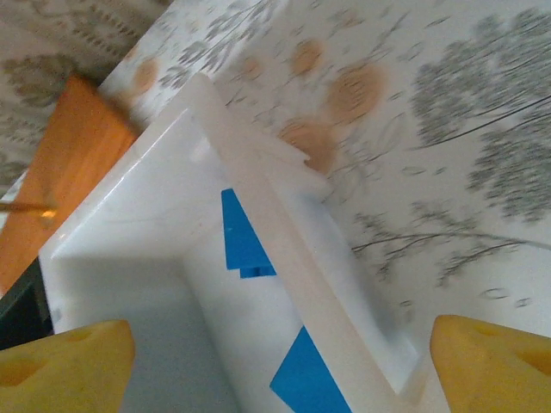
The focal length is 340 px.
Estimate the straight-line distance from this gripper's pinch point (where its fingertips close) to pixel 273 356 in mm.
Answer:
93

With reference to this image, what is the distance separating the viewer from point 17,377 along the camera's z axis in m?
0.071

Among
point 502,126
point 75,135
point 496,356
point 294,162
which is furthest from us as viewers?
point 75,135

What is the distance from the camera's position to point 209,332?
18.9cm

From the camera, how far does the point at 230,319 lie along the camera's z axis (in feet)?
0.616

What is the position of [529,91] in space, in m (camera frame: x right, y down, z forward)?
(0.100, -0.046, 0.132)

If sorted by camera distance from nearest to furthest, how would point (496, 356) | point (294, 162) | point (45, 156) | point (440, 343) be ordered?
point (496, 356), point (440, 343), point (294, 162), point (45, 156)

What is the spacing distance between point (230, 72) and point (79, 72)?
0.171 m

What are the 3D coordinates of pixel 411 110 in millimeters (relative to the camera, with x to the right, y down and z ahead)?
(62, -44, 155)

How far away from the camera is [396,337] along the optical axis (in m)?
0.145

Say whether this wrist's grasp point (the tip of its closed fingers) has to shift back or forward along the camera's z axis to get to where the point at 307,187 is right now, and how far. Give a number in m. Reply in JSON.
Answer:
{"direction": "forward", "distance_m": 0.069}

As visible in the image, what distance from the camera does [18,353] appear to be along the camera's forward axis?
72 millimetres

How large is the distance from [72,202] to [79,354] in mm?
231

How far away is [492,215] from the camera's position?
134 millimetres

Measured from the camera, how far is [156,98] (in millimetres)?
253

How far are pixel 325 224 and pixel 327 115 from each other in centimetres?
5.8

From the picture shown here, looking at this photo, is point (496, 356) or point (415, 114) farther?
point (415, 114)

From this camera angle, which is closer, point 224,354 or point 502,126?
point 502,126

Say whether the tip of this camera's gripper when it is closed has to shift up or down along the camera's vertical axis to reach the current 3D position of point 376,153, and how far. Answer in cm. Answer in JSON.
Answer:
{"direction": "up", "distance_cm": 6.1}

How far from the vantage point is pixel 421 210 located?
0.486 feet

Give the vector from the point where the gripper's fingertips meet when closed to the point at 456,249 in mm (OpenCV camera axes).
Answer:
(73, -18, 46)

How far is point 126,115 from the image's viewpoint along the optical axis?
0.271m

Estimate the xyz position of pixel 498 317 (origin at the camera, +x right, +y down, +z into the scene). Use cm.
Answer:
(8.6, 4.4, 12.9)

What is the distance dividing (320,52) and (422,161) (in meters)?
0.084

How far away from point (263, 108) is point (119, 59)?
184 millimetres

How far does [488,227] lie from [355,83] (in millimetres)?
92

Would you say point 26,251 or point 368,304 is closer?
point 368,304
